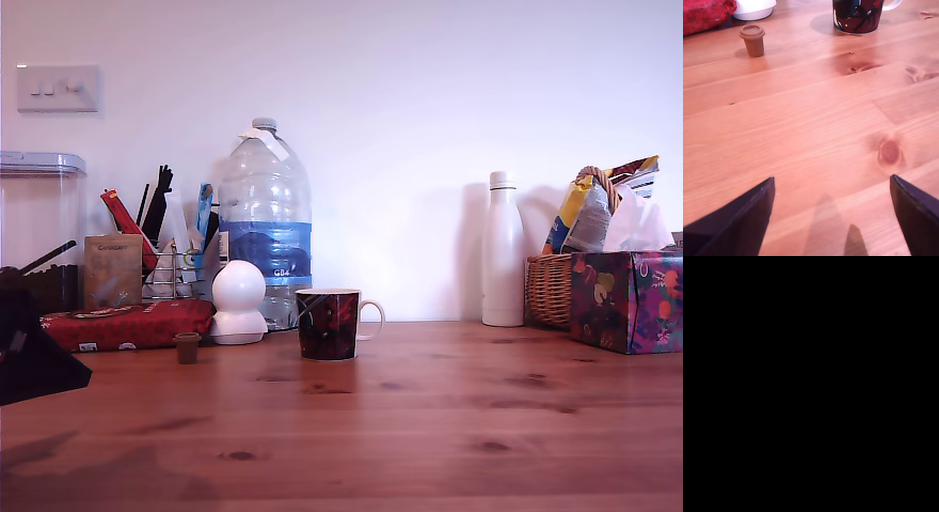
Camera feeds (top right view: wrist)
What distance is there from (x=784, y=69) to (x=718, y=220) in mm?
229

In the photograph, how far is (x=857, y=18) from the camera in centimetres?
33.5

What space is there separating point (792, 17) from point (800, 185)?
311mm

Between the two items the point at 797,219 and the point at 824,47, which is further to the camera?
the point at 824,47

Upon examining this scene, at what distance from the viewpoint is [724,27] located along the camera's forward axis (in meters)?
0.374

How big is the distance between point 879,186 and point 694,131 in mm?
167

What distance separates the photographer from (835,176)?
0.185 m

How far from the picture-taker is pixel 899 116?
22.9 cm

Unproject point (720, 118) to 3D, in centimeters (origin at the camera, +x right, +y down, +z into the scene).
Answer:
(-8.6, -0.9, 23.4)

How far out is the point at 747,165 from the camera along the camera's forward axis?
0.640 feet

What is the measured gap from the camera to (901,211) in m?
0.107

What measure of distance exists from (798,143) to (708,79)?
14.3 cm

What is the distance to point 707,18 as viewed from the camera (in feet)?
1.138

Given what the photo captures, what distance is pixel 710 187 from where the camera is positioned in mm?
182

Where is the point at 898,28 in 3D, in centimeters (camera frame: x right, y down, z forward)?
(13.2, -15.0, 36.3)

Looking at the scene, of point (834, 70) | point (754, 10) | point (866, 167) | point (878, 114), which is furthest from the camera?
point (754, 10)

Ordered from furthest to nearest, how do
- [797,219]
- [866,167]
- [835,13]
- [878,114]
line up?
[835,13] → [878,114] → [866,167] → [797,219]

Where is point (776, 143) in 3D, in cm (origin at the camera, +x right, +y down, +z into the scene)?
(-3.0, 1.3, 21.0)

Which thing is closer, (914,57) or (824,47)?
(914,57)

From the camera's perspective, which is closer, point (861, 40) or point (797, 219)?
point (797, 219)

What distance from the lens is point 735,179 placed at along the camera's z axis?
0.611 feet

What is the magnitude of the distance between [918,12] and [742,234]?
44.6 cm

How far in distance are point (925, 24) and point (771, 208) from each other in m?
0.378
